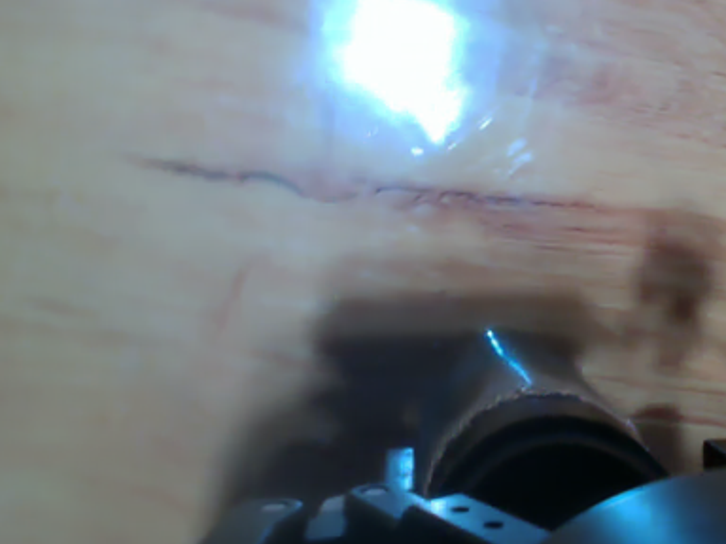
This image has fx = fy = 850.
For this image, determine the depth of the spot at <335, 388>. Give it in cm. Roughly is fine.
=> The camera is 32cm from the spot at <335, 388>.
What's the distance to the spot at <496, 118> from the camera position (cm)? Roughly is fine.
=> That's 31cm.
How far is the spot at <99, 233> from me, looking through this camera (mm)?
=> Depth: 318mm.
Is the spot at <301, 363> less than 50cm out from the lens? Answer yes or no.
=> yes
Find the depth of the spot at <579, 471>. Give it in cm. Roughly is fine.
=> Estimated at 19cm.
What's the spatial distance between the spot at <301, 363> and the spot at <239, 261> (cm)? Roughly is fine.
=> About 4cm, straight-line.
